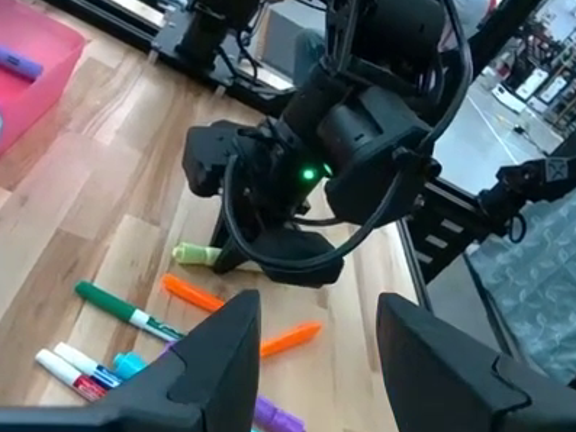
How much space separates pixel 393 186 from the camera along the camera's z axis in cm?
29.2

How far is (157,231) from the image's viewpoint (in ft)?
1.439

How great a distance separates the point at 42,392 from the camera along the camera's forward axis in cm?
28.4

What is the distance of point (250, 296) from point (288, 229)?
0.887 feet

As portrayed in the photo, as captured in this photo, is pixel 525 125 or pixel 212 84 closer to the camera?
pixel 212 84

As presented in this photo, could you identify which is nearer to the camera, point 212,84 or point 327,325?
point 327,325

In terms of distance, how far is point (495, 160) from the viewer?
415.0 centimetres

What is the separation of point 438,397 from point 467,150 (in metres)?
4.203

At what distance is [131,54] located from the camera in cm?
67.0

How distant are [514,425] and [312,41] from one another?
350mm

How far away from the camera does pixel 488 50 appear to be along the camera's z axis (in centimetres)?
68.0

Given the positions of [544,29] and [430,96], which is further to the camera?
[544,29]

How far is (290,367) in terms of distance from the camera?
1.318ft

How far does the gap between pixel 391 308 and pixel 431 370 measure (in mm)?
22

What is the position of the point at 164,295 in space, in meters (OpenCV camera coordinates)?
(-0.103, 0.066, 0.390)

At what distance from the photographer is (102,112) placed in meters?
0.532

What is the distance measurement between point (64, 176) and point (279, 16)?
10.165ft

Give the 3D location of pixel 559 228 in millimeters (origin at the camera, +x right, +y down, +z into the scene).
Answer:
(1344, 62, 2325)

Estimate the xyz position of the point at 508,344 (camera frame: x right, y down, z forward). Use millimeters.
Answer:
(1102, 643, 2322)

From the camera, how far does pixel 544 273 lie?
7.606ft

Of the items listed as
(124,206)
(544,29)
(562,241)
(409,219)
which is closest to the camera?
(124,206)

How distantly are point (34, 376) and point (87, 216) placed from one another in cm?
15.7

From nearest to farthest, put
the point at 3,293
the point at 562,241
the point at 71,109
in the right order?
the point at 3,293
the point at 71,109
the point at 562,241
